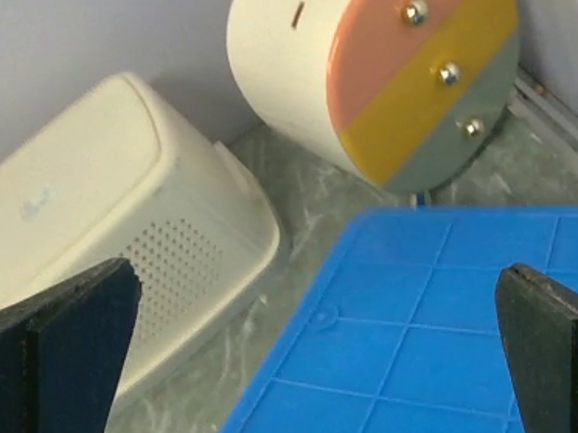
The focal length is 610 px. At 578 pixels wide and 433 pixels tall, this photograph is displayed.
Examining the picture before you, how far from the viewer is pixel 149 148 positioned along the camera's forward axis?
23.39 inches

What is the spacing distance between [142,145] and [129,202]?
0.220 feet

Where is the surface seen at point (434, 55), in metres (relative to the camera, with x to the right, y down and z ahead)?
(0.125, -0.139, 0.514)

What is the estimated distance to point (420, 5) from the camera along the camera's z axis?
47.2 cm

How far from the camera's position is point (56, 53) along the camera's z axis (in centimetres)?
72.0

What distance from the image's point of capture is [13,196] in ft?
2.244

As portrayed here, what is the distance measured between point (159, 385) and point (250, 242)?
0.631ft

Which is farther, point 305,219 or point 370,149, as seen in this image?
point 305,219

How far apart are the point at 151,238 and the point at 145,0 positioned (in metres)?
0.292

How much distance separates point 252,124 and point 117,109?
0.231 m

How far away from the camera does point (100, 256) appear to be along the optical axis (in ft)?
1.894

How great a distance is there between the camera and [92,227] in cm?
57.3

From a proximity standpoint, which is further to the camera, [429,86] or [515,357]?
[429,86]

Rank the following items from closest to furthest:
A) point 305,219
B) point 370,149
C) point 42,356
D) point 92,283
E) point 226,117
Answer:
point 42,356 → point 92,283 → point 370,149 → point 305,219 → point 226,117

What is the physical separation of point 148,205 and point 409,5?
0.290 m

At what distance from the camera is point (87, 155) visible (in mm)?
649

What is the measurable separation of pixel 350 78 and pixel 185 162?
0.191m

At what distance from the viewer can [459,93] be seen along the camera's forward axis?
55.4 cm

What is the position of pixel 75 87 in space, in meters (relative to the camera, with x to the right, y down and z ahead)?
(-0.256, -0.156, 0.753)

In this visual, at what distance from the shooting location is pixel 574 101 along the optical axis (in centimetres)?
60.4

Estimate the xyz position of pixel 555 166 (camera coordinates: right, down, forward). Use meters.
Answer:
(0.261, -0.049, 0.577)

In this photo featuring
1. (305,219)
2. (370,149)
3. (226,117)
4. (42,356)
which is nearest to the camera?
(42,356)

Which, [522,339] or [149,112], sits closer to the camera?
[522,339]
